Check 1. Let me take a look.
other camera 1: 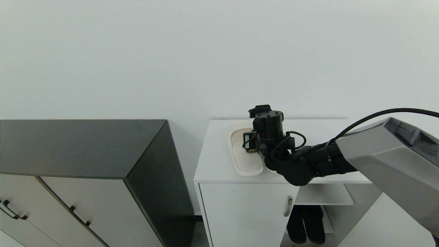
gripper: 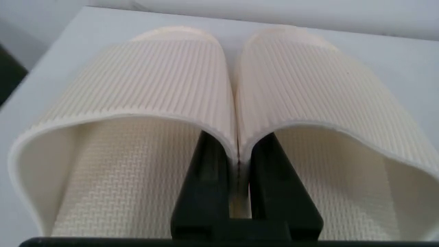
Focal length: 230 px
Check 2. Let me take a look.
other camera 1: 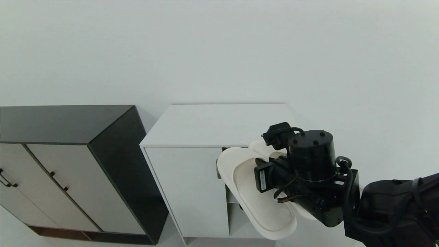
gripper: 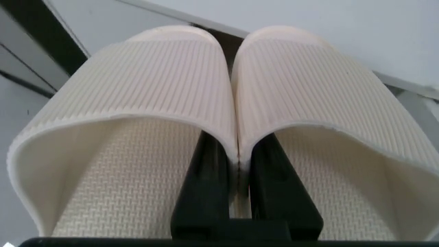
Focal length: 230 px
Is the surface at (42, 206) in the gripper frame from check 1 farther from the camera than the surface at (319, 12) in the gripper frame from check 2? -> no
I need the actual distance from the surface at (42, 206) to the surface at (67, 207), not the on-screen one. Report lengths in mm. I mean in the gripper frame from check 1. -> ~15 mm
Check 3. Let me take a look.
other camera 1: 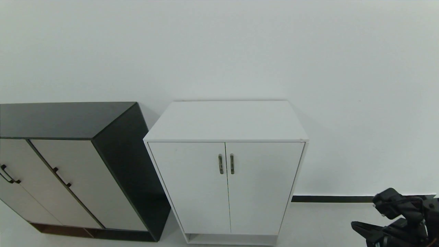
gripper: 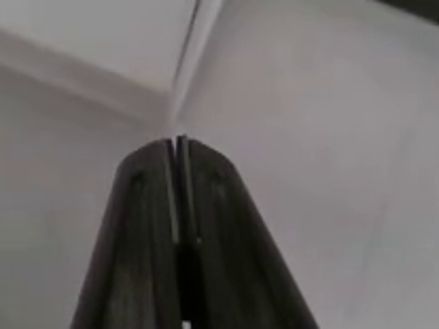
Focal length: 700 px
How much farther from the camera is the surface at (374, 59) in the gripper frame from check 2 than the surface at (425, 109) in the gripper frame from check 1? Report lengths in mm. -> 56 mm
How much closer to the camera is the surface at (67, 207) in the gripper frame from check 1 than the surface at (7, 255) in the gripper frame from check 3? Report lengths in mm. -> 806 mm
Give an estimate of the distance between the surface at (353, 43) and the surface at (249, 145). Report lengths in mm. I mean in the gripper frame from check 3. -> ~215 mm
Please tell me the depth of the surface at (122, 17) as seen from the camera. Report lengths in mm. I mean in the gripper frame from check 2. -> ~332 mm
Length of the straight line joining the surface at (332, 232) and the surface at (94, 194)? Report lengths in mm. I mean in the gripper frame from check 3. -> ~337 mm
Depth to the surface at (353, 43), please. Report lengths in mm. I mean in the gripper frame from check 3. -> ~1052 mm
